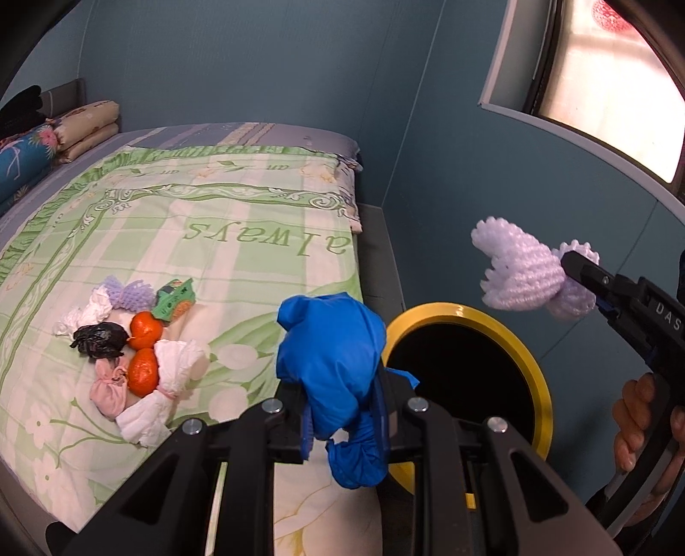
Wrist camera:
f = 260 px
Operator: How far is the spot located at (176, 300) from where the picture was taken, in centimetres?
Robot: 30.2
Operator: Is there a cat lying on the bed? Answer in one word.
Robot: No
Operator: Does the point at (534, 262) or the bed located at (171, 240) sit farther from the camera?
Robot: bed located at (171, 240)
Operator: Based on this photo, what's the distance between the yellow-rimmed bin located at (537, 374) and the blue crumpled bag located at (332, 385), in centimetres?
Robot: 36.4
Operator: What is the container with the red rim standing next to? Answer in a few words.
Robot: The rim is yellow; beside the bed.
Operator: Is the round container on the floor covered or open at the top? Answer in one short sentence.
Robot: It is open at the top.
Operator: ok so the yellow-rimmed bin located at (537, 374) and the blue crumpled bag located at (332, 385), which one is further away from the camera in this shot
Robot: yellow-rimmed bin
